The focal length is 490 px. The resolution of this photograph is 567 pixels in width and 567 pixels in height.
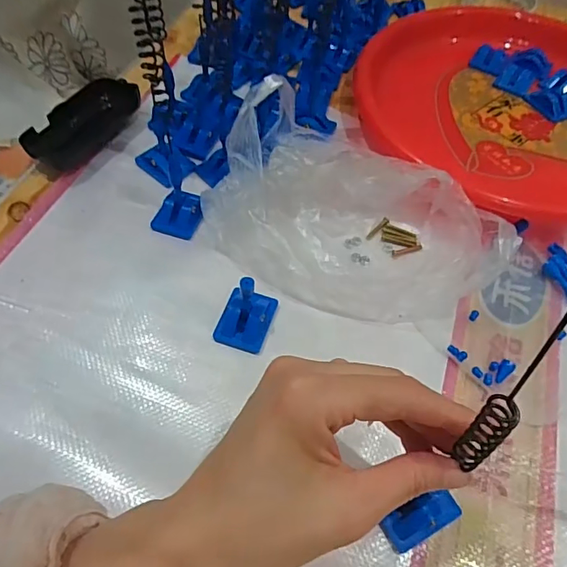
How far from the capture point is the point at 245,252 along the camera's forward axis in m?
0.363

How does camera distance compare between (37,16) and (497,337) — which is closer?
(497,337)

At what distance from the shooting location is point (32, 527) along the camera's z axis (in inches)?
7.73

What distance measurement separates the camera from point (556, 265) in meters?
0.374

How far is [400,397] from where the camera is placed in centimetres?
19.8

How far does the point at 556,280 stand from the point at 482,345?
3.52 inches

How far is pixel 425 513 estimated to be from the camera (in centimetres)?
26.9

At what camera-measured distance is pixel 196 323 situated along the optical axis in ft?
1.125

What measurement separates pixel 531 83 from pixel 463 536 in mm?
458

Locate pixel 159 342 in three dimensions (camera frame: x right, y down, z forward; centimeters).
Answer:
(-8.4, 4.0, 33.2)

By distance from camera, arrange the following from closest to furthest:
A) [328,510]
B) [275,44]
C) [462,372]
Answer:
[328,510] → [462,372] → [275,44]

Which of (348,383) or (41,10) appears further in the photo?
(41,10)

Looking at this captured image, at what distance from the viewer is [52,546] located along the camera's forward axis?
0.193 meters

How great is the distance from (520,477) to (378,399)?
160 millimetres

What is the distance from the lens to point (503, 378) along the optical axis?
0.320 metres

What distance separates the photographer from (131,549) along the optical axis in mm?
194

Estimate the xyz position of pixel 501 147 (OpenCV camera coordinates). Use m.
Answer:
(0.204, -0.127, 0.456)

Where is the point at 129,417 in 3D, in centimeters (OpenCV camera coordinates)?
(-9.5, 8.3, 30.2)

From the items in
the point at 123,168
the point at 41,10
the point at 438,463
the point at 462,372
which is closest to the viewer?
the point at 438,463

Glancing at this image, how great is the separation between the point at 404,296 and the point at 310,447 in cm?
19.0

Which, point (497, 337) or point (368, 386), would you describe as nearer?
point (368, 386)

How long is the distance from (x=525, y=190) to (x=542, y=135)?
0.087 m

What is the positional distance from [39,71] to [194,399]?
3.148 ft
